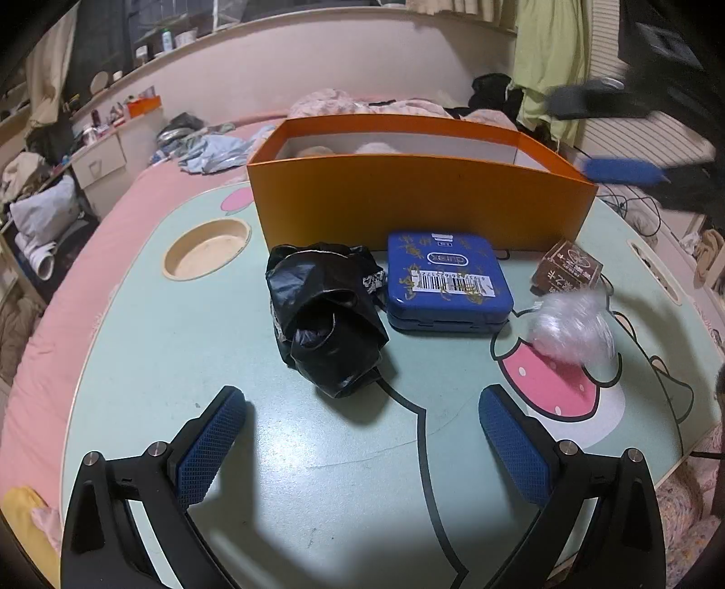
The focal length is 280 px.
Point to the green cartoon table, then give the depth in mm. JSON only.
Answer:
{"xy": [317, 453], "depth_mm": 97}

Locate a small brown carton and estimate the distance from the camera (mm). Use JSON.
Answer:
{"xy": [569, 270], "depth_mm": 135}

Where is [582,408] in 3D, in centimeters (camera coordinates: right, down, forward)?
(10.9, 5.0, 10.0)

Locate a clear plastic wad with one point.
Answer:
(573, 326)

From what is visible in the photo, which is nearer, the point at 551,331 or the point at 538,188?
the point at 551,331

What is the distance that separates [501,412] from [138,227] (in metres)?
0.84

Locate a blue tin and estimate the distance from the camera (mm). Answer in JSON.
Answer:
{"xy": [447, 281], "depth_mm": 128}

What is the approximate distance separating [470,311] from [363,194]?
0.08 metres

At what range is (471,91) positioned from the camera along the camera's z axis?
1.01 meters

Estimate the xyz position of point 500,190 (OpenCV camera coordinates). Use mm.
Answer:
(82, -69, 141)

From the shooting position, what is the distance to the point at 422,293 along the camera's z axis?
0.403 feet

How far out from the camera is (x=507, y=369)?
0.12 metres

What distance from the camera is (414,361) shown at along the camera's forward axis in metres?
0.12

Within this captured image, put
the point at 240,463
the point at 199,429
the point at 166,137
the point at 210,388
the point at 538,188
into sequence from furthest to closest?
the point at 166,137 > the point at 538,188 > the point at 210,388 > the point at 240,463 > the point at 199,429

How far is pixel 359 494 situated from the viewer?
87 millimetres

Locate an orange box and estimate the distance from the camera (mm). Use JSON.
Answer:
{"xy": [408, 200], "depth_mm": 142}

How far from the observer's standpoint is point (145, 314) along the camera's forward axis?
146 mm

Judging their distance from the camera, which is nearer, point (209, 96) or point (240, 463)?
point (240, 463)

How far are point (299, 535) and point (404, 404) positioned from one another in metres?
0.07

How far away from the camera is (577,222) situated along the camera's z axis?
15.7 cm

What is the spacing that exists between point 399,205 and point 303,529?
6.20 inches

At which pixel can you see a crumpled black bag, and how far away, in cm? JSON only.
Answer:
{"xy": [326, 317], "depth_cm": 9.0}

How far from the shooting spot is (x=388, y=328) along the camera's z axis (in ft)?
0.45
